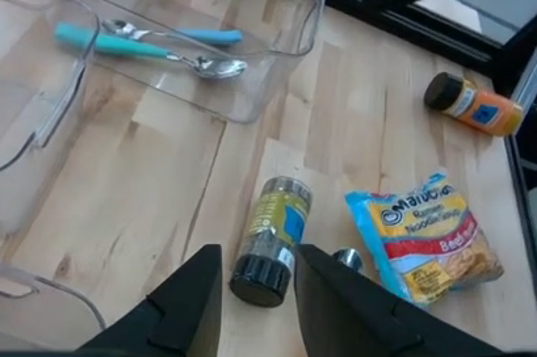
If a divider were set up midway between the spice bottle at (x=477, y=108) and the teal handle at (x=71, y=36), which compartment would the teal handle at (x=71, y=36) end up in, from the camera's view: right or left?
left
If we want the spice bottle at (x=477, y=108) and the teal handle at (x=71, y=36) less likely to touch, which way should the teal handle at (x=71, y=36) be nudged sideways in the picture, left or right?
left
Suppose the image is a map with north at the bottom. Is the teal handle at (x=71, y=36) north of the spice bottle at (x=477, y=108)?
no
